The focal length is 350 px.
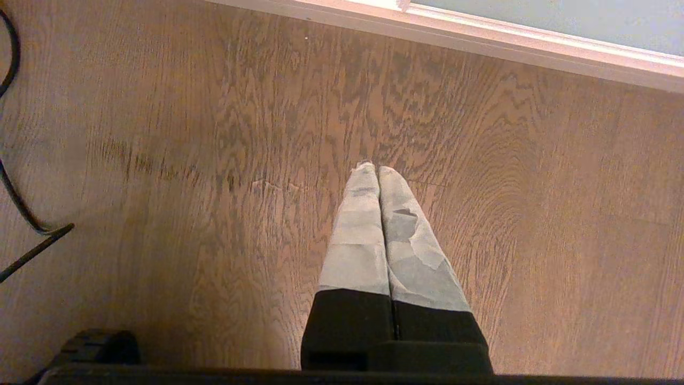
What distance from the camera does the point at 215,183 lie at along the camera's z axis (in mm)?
574

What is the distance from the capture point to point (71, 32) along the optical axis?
0.544m

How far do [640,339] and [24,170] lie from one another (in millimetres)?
1115

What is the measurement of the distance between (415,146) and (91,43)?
0.553 m

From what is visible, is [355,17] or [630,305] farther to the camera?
[630,305]

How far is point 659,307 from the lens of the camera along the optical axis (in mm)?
628

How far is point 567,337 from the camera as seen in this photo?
0.623m

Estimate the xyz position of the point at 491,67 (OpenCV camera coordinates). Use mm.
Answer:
(246, -214, 581)

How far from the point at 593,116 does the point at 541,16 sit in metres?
0.248

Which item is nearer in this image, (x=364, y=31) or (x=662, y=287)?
(x=364, y=31)

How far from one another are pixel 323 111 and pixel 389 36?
0.542ft

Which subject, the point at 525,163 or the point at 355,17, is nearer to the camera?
the point at 355,17

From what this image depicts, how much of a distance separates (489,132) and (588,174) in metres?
0.196

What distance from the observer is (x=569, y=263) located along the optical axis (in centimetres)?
61.5

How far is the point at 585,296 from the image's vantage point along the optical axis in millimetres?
620

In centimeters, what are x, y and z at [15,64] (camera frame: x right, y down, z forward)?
(-52.7, -20.4, 54.1)

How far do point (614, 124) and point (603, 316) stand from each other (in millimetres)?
348

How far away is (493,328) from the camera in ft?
2.020

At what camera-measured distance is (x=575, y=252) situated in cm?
61.4

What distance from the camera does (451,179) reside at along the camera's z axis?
0.593m

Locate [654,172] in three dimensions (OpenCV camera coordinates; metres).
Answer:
(0.551, -0.036, 0.612)
